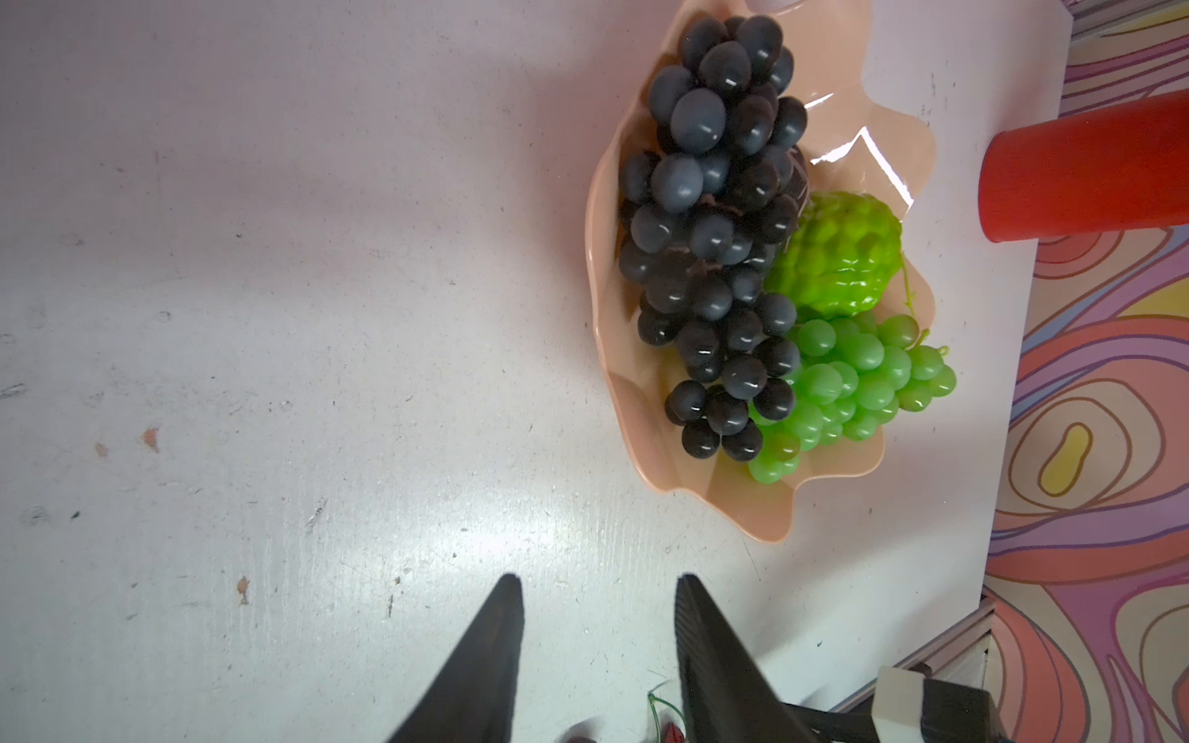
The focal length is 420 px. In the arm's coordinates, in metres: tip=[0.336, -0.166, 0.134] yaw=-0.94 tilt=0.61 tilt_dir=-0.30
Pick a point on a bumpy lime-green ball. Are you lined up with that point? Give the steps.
Bumpy lime-green ball: pixel (835, 253)
Going straight down, the gripper lands at: (466, 452)
Gap right in the picture ≈ 0.167 m
Gap up in the picture ≈ 0.090 m
Picture right, in the arm's axes = (cos(yaw), sin(yaw)) = (cos(-0.94), sin(-0.94)) = (0.590, -0.808)
Picture up, in the arm's axes = (-sin(yaw), cos(yaw)) = (0.808, 0.590)
Move = gap right * picture right + gap up * picture up = 0.167 * (0.590, -0.808) + 0.090 * (0.808, 0.590) = (0.171, -0.082) m
Target = tip + move = (0.336, -0.166) + (0.171, -0.082) = (0.507, -0.248) m
Length of the move = sqrt(0.171^2 + (-0.082)^2) = 0.190 m
Lined up (within 0.02 m)? 0.190 >= 0.02, so no
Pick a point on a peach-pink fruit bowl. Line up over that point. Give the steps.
Peach-pink fruit bowl: pixel (758, 521)
Going straight down, the gripper lands at: (466, 452)
Gap right in the picture ≈ 0.133 m
Gap up in the picture ≈ -0.039 m
Picture right, in the arm's axes = (cos(yaw), sin(yaw)) = (cos(-0.94), sin(-0.94)) = (0.590, -0.808)
Picture up, in the arm's axes = (-sin(yaw), cos(yaw)) = (0.808, 0.590)
Move = gap right * picture right + gap up * picture up = 0.133 * (0.590, -0.808) + (-0.039) * (0.808, 0.590) = (0.047, -0.130) m
Target = tip + move = (0.336, -0.166) + (0.047, -0.130) = (0.383, -0.296) m
Length of the move = sqrt(0.047^2 + (-0.130)^2) = 0.138 m
Lined up already (within 0.02 m)? 0.138 >= 0.02, so no
